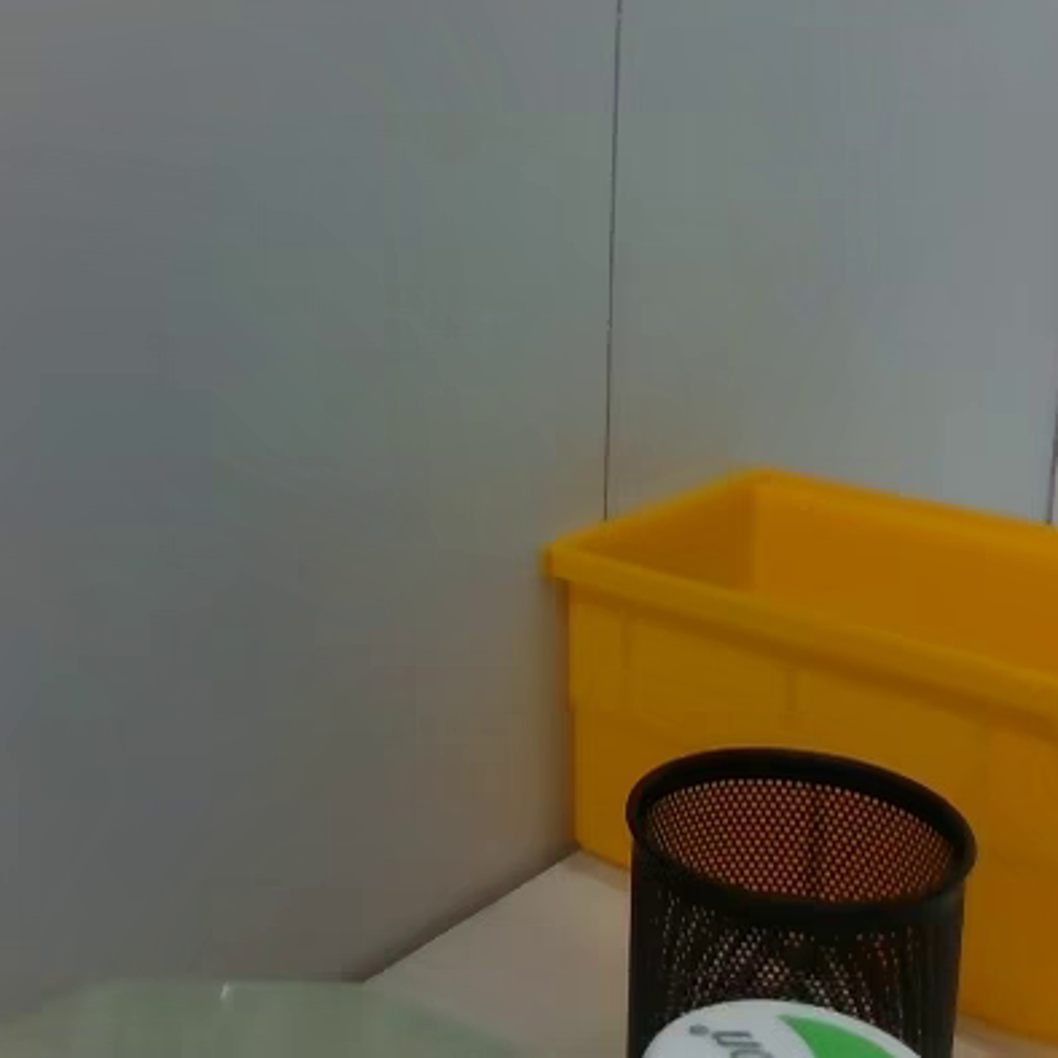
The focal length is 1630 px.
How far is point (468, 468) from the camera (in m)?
0.530
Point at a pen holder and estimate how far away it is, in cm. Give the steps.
Location: (804, 908)
Edge pixels: (632, 903), (962, 903)
Apparent span = 962 - 632 = 330 px
Real span ≈ 7.6 cm
Depth = focal length · real span / apparent span = 1630 · 7.6 / 330 = 37.5 cm
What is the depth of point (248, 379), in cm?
45.3
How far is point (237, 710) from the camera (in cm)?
47.1
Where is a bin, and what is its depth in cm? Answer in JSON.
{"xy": [814, 629], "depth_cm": 49.6}
